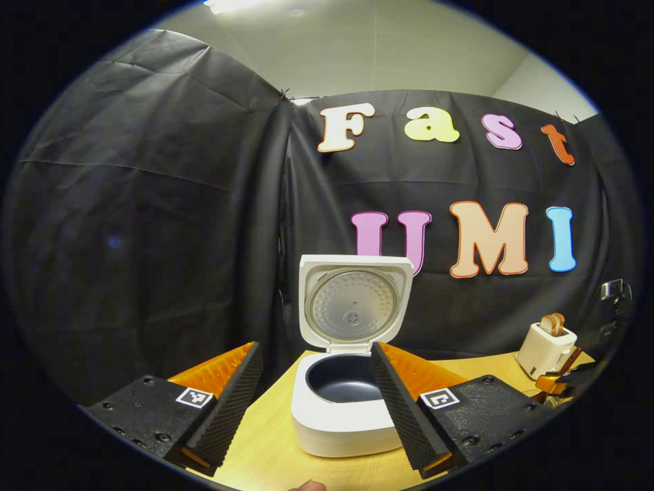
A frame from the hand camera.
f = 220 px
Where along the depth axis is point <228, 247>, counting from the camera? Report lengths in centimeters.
61.7 cm.
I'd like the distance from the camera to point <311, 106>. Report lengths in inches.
38.8 in.
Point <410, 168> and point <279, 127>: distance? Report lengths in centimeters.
65.9 cm.
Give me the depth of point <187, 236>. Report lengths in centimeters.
46.4 cm.
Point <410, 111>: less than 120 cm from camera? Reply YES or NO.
YES.
